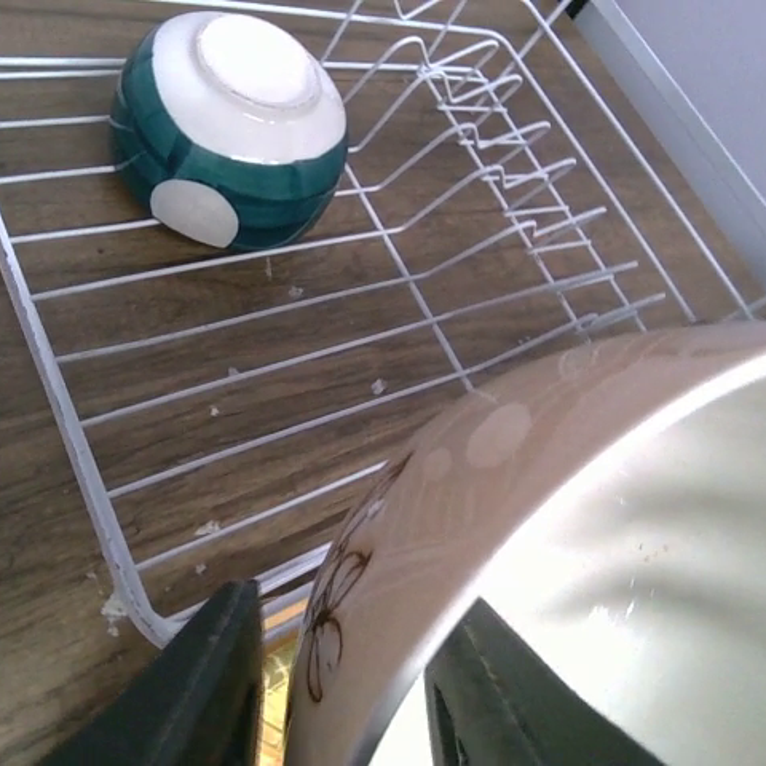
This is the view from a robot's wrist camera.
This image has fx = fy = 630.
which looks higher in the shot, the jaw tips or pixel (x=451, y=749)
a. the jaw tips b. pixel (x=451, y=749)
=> a
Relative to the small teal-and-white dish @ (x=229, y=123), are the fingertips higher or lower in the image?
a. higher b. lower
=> b
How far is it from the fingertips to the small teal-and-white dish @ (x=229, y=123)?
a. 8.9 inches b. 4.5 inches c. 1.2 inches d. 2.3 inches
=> a
